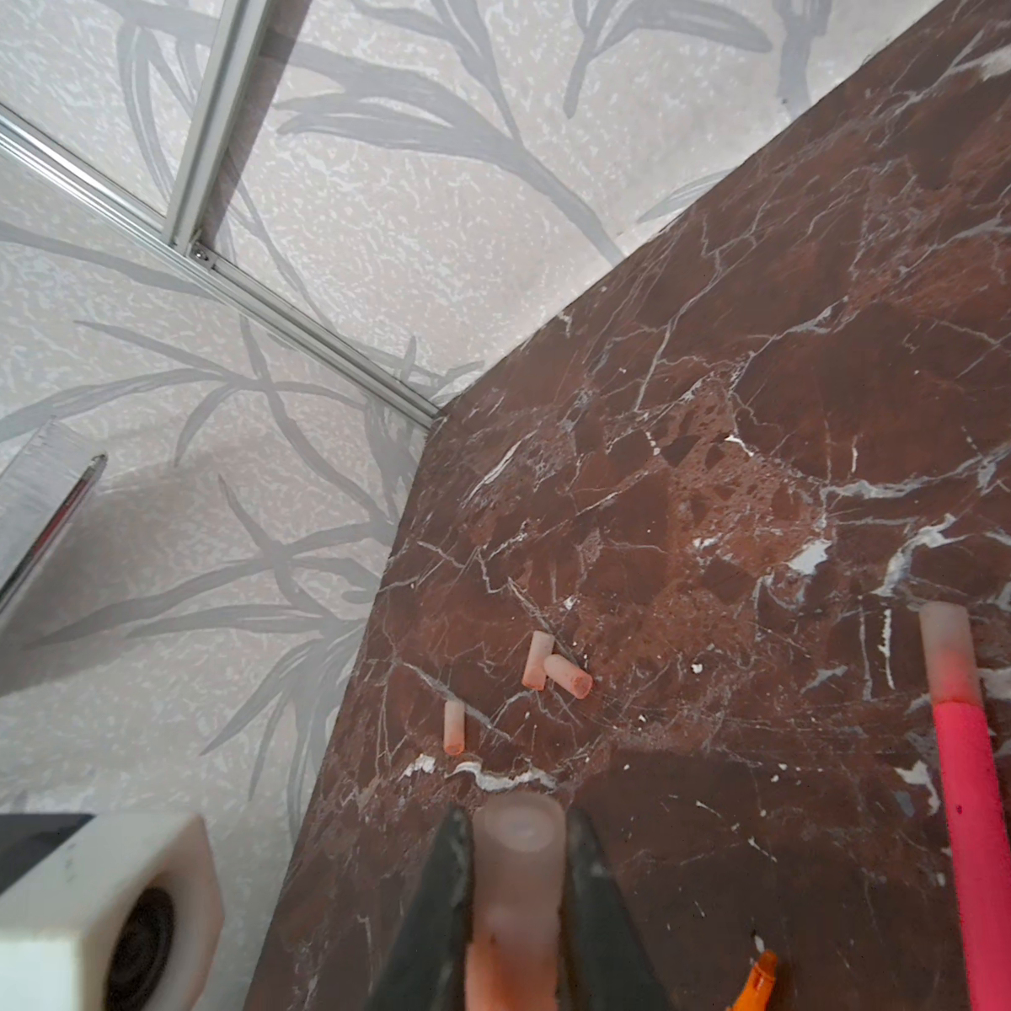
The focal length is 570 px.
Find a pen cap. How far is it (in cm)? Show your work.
Pixel: (517, 867)
Endpoints: (474, 899), (561, 903)
Span in the image = √((561 − 474)² + (903 − 899)²) = 87 px
Physical span ≈ 1.1 cm
Depth = focal length × physical span / span in the image = 570 × 1.1 / 87 = 7.2 cm
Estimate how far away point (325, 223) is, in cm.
68.3
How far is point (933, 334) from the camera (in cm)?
28.3
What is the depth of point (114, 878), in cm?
9.0
